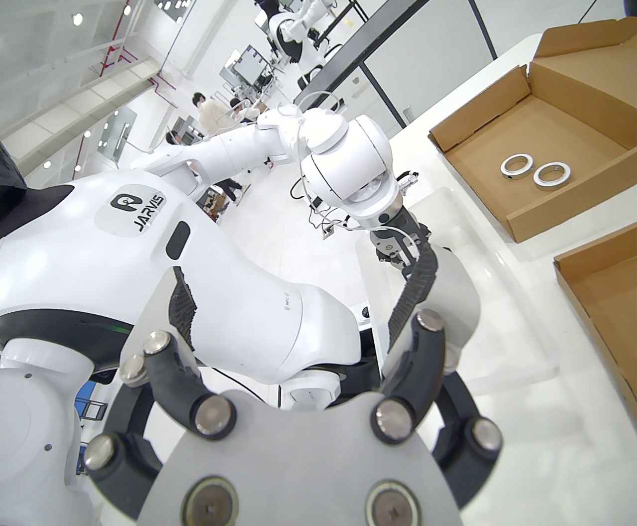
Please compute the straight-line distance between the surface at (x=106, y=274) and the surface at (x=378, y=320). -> They're about 37.3 cm apart.
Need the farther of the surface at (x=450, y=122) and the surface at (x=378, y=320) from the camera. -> It would be the surface at (x=450, y=122).
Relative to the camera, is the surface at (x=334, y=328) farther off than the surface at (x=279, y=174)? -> nope
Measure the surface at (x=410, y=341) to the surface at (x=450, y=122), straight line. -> I get 60.1 cm.
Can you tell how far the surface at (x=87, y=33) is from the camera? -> Roughly 365.6 cm from the viewpoint.
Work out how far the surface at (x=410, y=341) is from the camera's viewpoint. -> Somewhere near 7.2 cm.
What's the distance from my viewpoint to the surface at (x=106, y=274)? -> Estimated at 26.0 cm.
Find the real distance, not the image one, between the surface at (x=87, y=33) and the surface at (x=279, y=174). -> Straight line: 428.7 cm.
